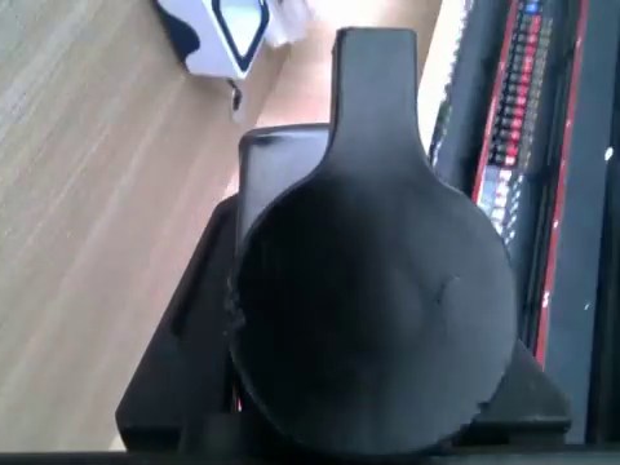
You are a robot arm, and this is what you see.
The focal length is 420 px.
1. Estimate the distance between the camera and the scanner at 229,31. Answer in centimeters. No need to be exact.
39 cm.
2. How far is point 162,48 from me, looking through this camera? Answer in centimeters. No need to be exact.
40 cm.
3. In terms of depth, which comes first from the camera: point 57,41 or point 115,394?
Point 57,41.
4. At what distance from the camera does point 8,83 appear? Answer in centimeters. No need to be exact.
25 cm.
